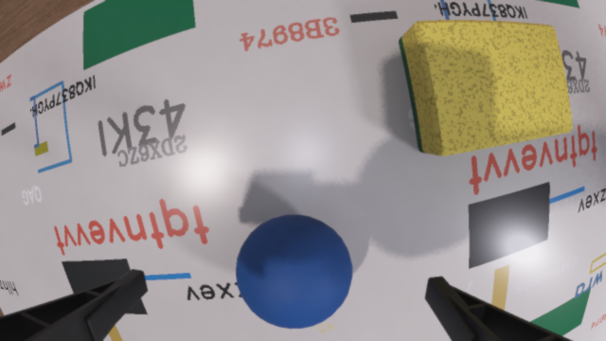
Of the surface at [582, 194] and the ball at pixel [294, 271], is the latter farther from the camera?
No.
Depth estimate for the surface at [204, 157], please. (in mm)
160 millimeters.
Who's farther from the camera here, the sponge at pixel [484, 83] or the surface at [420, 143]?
The surface at [420, 143].
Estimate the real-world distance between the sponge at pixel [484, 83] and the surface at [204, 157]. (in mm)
156 millimeters.
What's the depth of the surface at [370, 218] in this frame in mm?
163 millimeters.
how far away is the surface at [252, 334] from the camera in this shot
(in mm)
174 millimeters.
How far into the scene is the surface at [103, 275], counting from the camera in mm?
172 millimeters.
